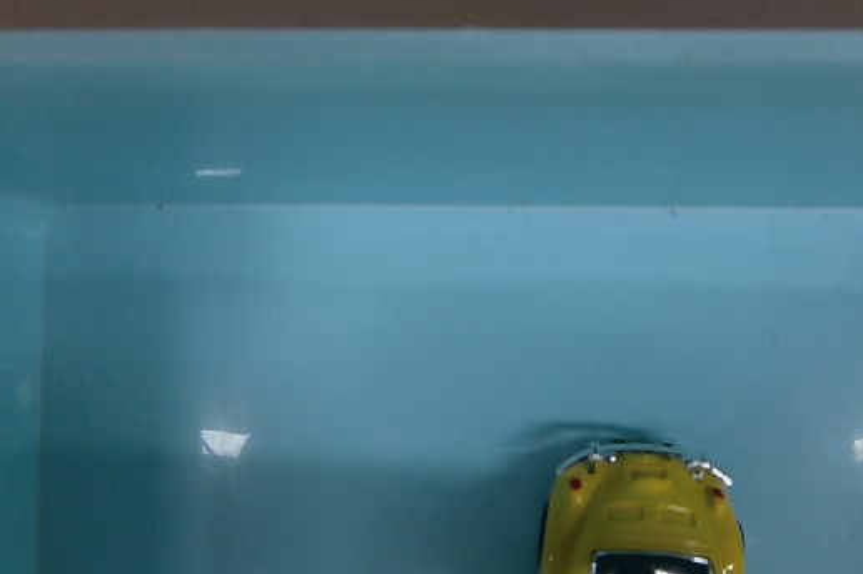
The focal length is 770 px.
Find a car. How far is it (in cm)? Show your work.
Pixel: (643, 541)
Edges: (540, 554), (743, 554)
Span in pixels = 743 - 540 = 203 px
True span ~ 4.4 cm
Distance = focal length * true span / span in pixels = 770 * 4.4 / 203 = 16.7 cm
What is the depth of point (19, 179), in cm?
17.7
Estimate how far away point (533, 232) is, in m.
0.199
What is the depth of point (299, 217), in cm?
20.1
